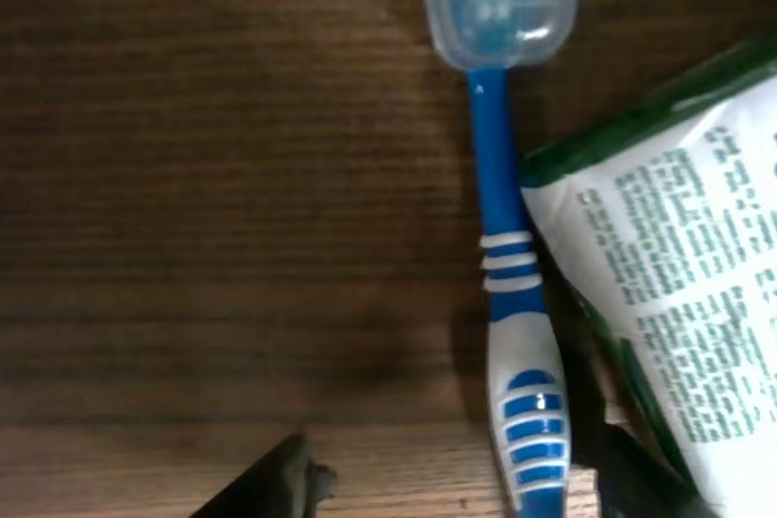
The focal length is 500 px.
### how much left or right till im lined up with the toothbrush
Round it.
1 centimeter right

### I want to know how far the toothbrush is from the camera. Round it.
8 centimeters

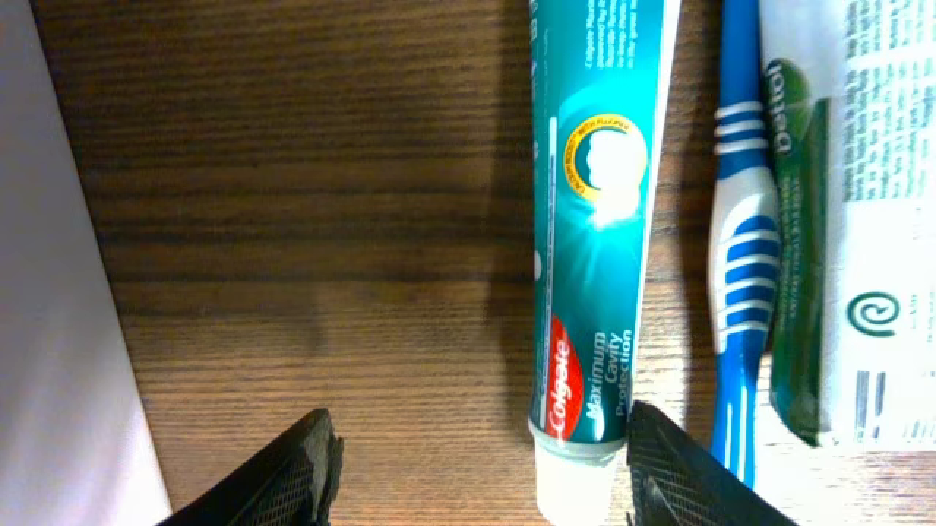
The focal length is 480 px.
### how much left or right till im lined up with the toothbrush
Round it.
5 centimeters right

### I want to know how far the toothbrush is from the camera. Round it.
9 centimeters

